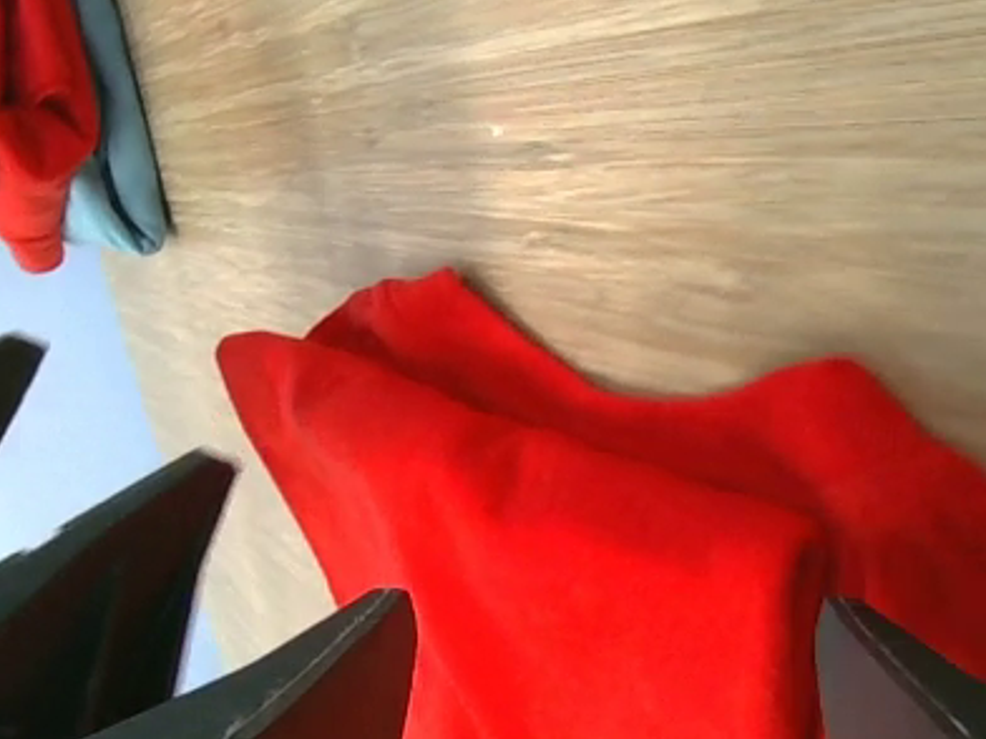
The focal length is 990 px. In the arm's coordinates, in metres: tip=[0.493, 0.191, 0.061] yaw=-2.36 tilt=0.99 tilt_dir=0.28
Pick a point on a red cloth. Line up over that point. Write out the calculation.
Red cloth: pixel (33, 101)
Where the gripper would land: (721, 565)
Gap right in the picture ~ -0.391 m
Gap up in the picture ~ 0.046 m
Picture right, in the arm's axes = (cos(yaw), sin(yaw)) = (cos(-2.36), sin(-2.36)) = (-0.710, -0.704)
Picture up, in the arm's axes = (-sin(yaw), cos(yaw)) = (0.704, -0.710)
Move = gap right * picture right + gap up * picture up = -0.391 * (-0.710, -0.704) + 0.046 * (0.704, -0.710) = (0.310, 0.243) m
New position = tip + move = (0.493, 0.191) + (0.310, 0.243) = (0.803, 0.434) m
Distance to move = sqrt(0.310**2 + 0.243**2) = 0.394 m
Lined up already (within 0.02 m)? 0.394 >= 0.02, so no
